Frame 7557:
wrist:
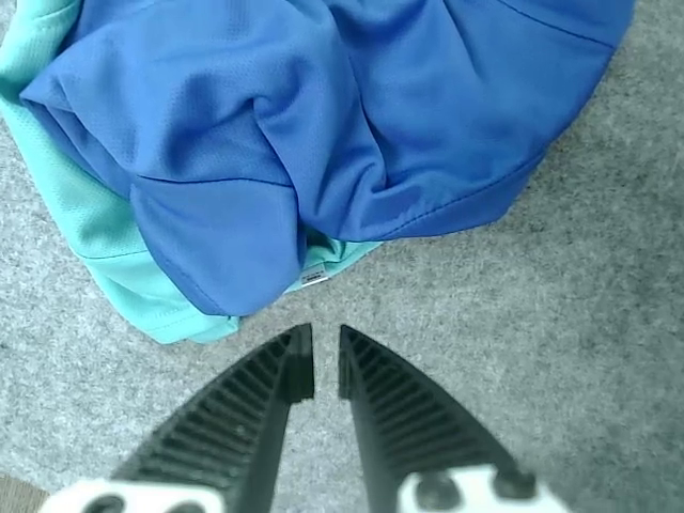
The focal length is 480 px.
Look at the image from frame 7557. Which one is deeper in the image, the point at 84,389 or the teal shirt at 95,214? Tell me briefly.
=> I'd go with the point at 84,389.
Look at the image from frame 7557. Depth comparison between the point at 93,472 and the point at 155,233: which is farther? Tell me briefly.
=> The point at 93,472, by depth.
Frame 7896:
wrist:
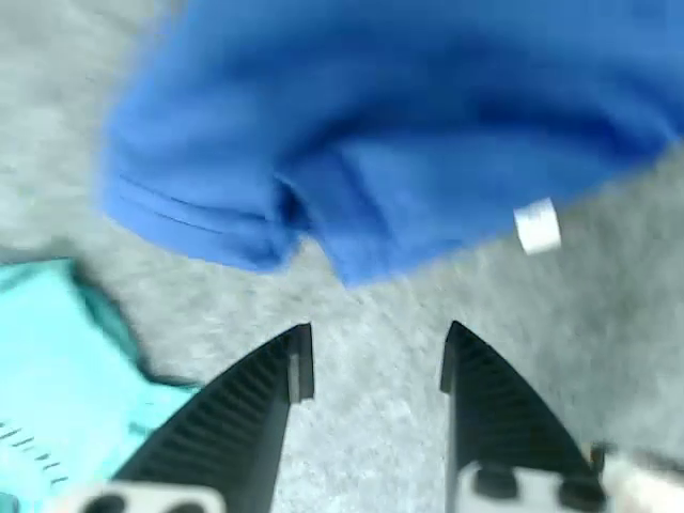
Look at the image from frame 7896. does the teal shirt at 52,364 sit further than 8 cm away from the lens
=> yes
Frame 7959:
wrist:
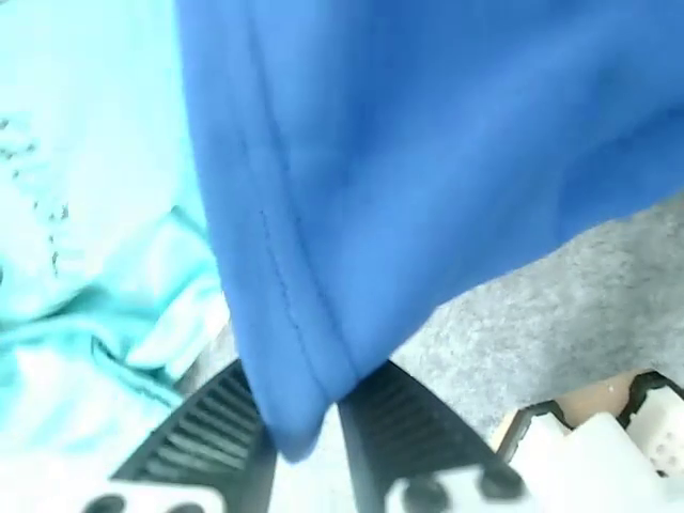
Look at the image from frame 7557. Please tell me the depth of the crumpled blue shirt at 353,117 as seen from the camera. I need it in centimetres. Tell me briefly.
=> The crumpled blue shirt at 353,117 sits about 20.5 cm away.
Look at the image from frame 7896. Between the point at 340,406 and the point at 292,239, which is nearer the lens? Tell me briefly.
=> The point at 292,239.
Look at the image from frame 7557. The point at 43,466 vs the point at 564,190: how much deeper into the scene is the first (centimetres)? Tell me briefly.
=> I'd say 5.0 cm.
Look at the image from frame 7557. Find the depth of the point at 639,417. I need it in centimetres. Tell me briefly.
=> Roughly 24.7 cm.
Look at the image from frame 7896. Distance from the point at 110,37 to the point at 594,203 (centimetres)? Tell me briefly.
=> Looks like 18.6 cm.
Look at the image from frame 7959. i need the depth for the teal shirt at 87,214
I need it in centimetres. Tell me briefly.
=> 17.9 cm or so.
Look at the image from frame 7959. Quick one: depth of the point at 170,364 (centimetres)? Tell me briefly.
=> Its depth is about 20.0 cm.
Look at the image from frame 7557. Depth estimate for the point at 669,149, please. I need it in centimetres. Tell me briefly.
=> I'd say 22.9 cm.
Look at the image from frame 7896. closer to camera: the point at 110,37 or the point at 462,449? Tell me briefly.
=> The point at 462,449.
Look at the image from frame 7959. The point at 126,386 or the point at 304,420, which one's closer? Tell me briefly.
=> The point at 304,420 is closer to the camera.
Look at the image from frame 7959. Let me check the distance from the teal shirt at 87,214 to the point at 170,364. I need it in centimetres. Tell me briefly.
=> About 6.8 cm.
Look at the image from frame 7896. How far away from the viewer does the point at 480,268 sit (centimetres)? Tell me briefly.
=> 19.9 cm or so.
